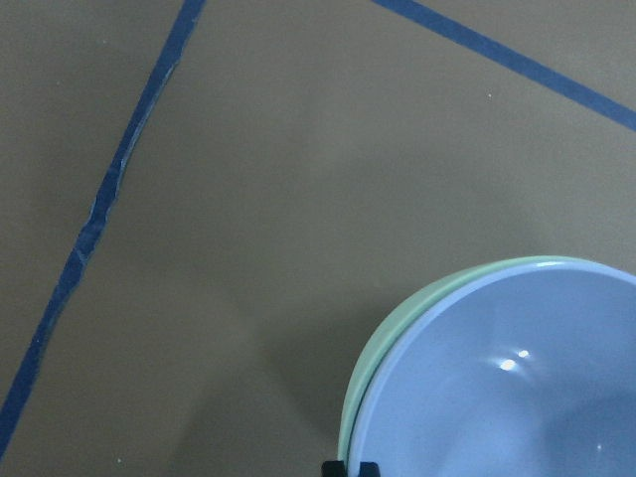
Between point (575, 167) and point (432, 394), the one lying at greater depth is point (575, 167).
Seen from the camera, point (293, 220) lies at a depth of 23 cm.
From where the picture was taken, point (556, 408) is about 21 cm away.
From where the picture was taken, point (188, 157) is about 23 cm away.
A string stretched from point (432, 394) to point (365, 281) would measure 6 cm.
